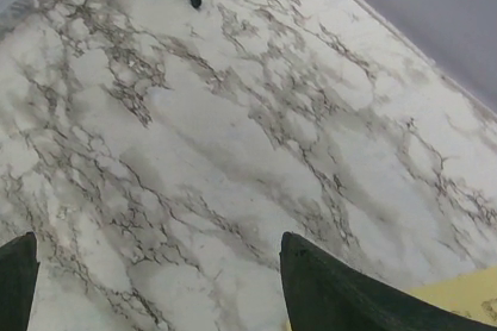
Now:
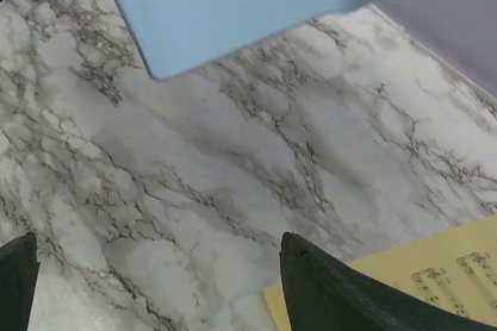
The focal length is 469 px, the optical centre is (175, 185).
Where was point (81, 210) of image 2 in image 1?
[107, 229]
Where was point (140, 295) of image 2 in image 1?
[162, 320]
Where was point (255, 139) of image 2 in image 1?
[282, 168]
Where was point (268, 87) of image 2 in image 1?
[297, 115]
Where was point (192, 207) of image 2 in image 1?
[217, 234]
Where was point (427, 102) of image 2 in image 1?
[456, 140]
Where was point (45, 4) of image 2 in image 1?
[80, 19]
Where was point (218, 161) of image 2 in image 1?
[245, 188]
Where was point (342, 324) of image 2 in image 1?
on the gripper
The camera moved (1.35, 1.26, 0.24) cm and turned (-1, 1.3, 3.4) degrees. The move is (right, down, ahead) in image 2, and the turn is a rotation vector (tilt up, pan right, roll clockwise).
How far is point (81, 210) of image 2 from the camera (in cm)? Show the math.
In image 1: (107, 229)
Lens distortion: small
Corrected for the turn = (107, 229) rotated by (1, -1.3, -3.4) degrees = (99, 225)
Disparity in x = 99 - 81 = 18 px
Pixels from centre = 99 - 175 = -76 px
Depth = (focal length · move right - pixels from centre · move ahead) / disparity = (469 · 1.35 - (-76) · 0.24) / 18 = (633.15 - (-18.24)) / 18 = 651.39 / 18 = 36.2 cm
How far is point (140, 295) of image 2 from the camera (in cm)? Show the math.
In image 1: (162, 320)
Lens distortion: small
Corrected for the turn = (162, 320) rotated by (1, -1.3, -3.4) degrees = (159, 312)
Disparity in x = 159 - 140 = 19 px
Pixels from centre = 159 - 175 = -16 px
Depth = (focal length · move right - pixels from centre · move ahead) / disparity = (469 · 1.35 - (-16) · 0.24) / 19 = (633.15 - (-3.84)) / 19 = 636.99 / 19 = 33.5 cm
